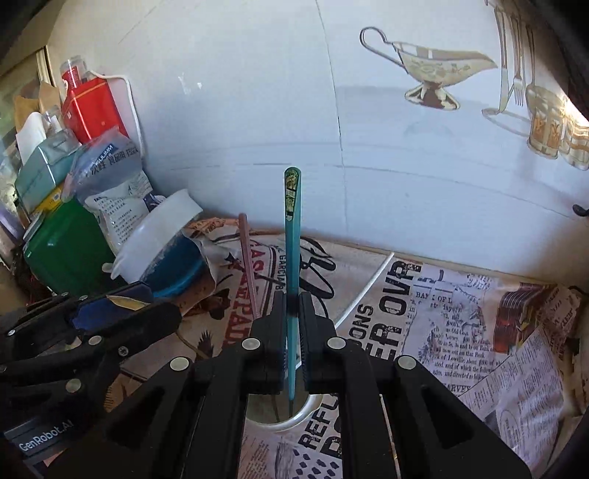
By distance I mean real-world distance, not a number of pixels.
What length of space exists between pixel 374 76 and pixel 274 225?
27.2 cm

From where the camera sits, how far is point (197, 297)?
0.341m

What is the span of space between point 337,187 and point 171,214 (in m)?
0.229

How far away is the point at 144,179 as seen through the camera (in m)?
0.361

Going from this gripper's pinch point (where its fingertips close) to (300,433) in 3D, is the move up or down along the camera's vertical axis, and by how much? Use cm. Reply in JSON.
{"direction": "down", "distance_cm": 18.9}

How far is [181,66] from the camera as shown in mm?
214

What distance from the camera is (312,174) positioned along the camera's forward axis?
27.7cm

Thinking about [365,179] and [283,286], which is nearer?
[365,179]

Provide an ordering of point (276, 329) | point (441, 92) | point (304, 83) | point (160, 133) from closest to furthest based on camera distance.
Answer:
point (276, 329) < point (441, 92) < point (304, 83) < point (160, 133)

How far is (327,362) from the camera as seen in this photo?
7.5cm

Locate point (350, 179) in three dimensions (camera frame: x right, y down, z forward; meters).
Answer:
(0.075, -0.077, 0.260)

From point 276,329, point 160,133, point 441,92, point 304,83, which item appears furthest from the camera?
point 160,133

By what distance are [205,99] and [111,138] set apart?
0.700 feet

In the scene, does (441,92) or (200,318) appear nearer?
(441,92)

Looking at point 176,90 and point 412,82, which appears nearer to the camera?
point 412,82

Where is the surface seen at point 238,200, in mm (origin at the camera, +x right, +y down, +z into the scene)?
(-83, -72, 371)

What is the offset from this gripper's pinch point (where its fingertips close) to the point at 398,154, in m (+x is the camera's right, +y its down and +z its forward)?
(0.117, -0.132, 0.080)

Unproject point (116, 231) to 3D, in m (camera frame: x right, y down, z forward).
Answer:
(-0.255, -0.019, 0.267)

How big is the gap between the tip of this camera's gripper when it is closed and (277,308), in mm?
27

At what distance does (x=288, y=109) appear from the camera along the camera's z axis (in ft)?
0.735

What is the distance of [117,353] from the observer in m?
0.069

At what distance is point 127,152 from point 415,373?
0.456 m

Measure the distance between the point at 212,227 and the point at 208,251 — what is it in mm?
40

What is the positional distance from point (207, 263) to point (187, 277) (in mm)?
45

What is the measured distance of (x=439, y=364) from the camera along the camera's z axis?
0.215 m

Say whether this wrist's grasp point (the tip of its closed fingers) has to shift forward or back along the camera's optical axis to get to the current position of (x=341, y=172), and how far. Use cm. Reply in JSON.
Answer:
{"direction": "forward", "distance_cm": 12.9}

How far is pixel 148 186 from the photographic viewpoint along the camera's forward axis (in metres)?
0.359
